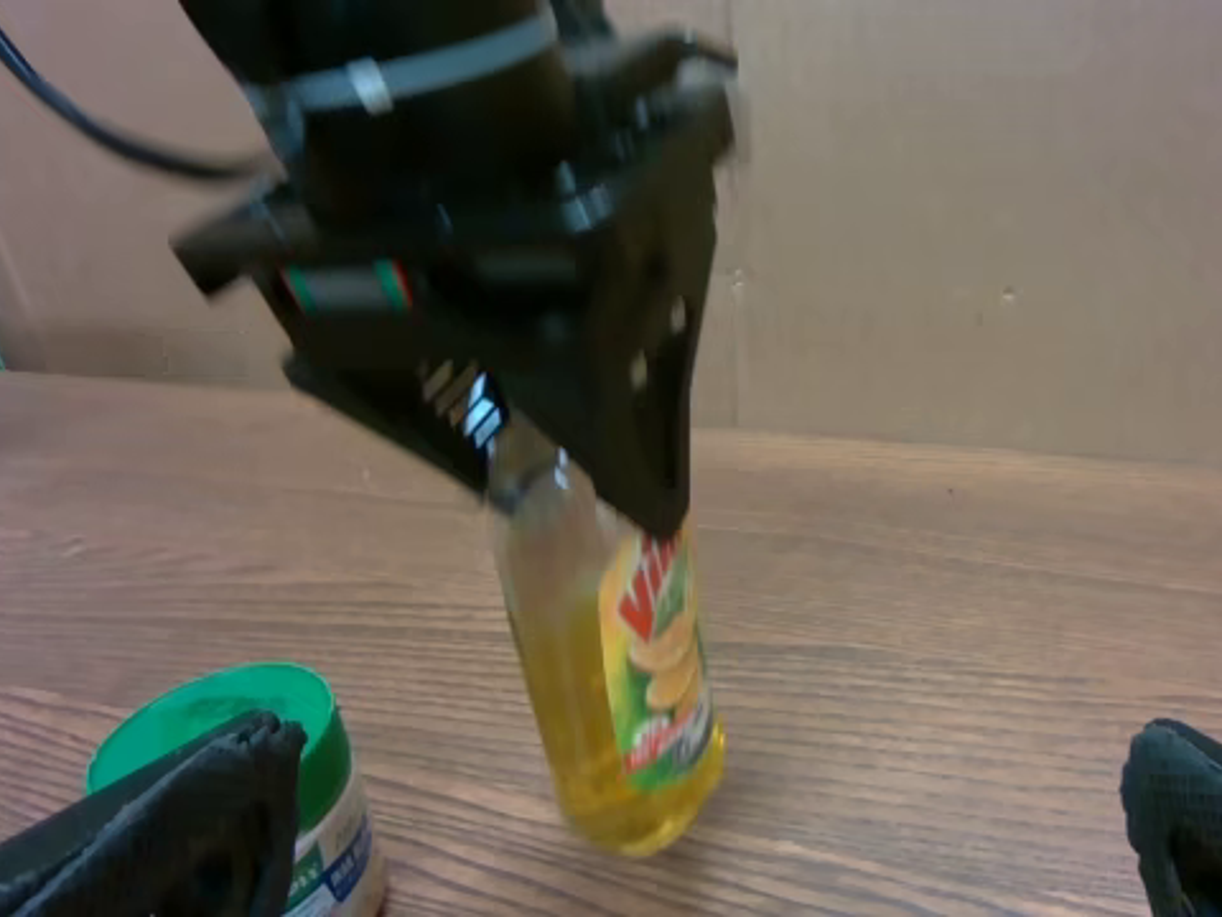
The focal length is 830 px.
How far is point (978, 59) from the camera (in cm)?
51.2
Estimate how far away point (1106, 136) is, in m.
0.511
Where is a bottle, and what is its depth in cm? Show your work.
Location: (599, 587)
Opposite edges: (516, 647), (699, 610)
Apparent size = √((699 - 516)² + (647 - 610)²) = 187 px
True size ≈ 5.0 cm
Depth = focal length × true size / apparent size = 830 × 5.0 / 187 = 22.2 cm
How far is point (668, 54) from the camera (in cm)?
20.2
